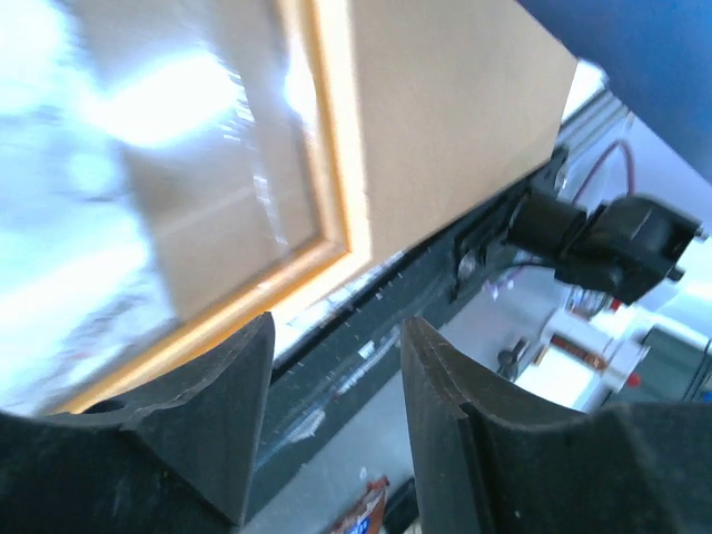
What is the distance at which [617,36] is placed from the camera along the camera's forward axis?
104 mm

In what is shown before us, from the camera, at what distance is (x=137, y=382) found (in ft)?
0.660

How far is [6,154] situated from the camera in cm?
13.3

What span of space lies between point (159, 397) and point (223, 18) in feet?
0.463

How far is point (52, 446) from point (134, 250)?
0.154 m

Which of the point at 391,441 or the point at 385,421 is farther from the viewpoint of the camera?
the point at 391,441

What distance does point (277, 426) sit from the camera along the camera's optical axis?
12.62 inches

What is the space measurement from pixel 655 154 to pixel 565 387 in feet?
1.627

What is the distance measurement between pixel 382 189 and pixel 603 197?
568mm

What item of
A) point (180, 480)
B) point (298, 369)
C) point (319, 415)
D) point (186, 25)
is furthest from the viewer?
point (319, 415)

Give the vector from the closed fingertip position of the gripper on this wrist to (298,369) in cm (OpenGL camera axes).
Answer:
(-3.6, -5.0, -15.9)

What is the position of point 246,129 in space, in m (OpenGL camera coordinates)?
(-0.048, 0.061, -0.186)

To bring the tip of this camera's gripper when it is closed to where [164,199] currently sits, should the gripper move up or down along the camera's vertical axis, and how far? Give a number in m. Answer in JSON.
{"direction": "up", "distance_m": 0.048}

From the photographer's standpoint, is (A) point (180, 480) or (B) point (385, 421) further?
(B) point (385, 421)

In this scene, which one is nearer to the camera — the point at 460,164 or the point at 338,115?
the point at 338,115

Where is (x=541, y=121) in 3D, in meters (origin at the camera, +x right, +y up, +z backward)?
(0.167, 0.138, -0.397)

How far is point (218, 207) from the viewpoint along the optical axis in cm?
19.2

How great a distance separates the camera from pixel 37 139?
0.447ft

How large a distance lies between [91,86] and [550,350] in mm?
834

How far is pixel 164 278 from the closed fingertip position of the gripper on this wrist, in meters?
0.092

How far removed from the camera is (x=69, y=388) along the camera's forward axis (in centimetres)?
18.4

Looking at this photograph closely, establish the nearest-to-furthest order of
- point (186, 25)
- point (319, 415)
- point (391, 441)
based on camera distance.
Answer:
point (186, 25), point (319, 415), point (391, 441)

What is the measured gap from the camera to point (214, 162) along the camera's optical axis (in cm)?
18.2

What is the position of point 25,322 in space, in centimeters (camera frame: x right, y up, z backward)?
(-12.3, -1.8, -15.9)

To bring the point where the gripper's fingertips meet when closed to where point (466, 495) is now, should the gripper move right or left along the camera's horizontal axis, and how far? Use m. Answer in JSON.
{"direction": "right", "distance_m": 0.021}

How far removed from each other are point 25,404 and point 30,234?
75 millimetres

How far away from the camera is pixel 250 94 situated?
18.0 centimetres
